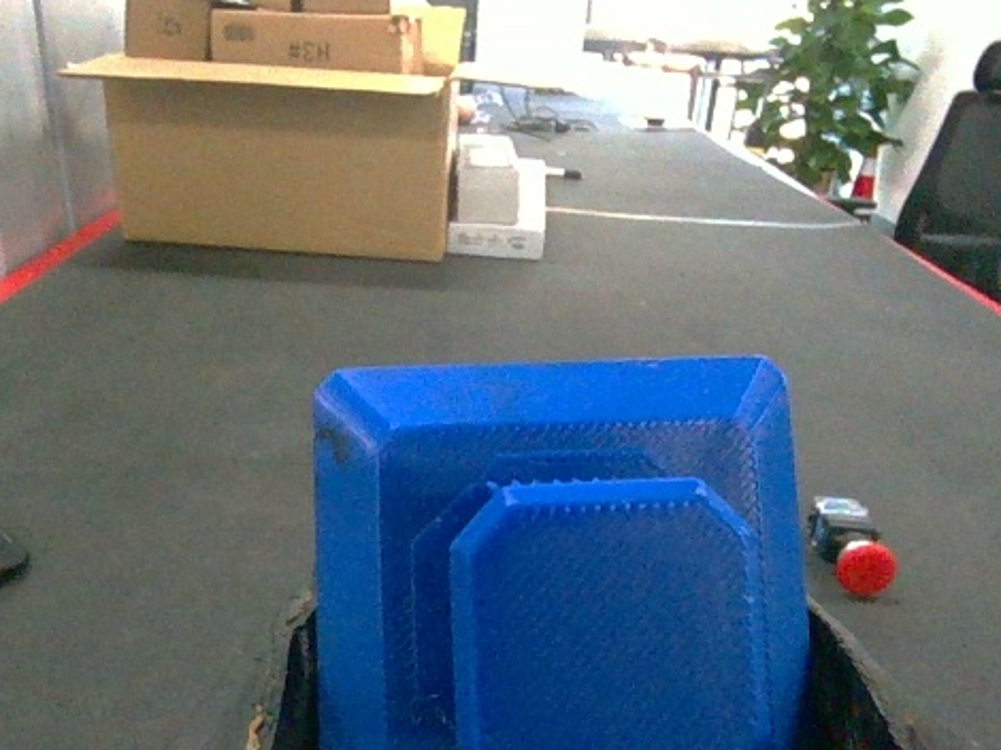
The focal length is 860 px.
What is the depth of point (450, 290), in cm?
112.4
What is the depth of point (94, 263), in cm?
114.0
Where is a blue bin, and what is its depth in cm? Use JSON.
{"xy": [563, 591], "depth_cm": 7.0}
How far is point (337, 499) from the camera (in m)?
0.079
